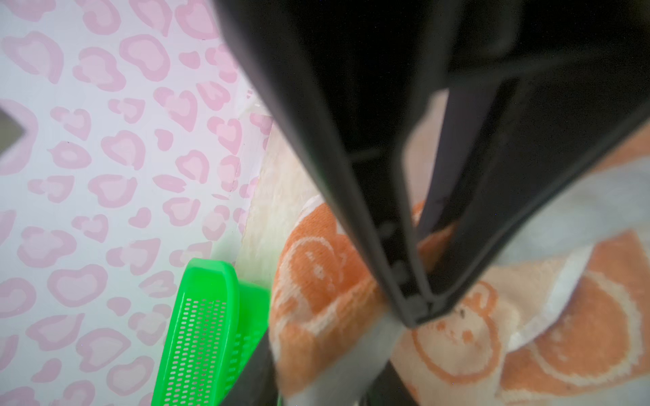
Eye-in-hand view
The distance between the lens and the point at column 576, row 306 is 10.8 centimeters.
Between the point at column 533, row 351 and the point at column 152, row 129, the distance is 55.2 centimeters.
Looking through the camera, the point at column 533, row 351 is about 11.5 centimeters away.
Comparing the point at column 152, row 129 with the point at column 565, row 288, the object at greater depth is the point at column 152, row 129.
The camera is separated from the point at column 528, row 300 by 12.0 centimeters.
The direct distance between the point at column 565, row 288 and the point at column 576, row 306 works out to 0.7 centimeters.
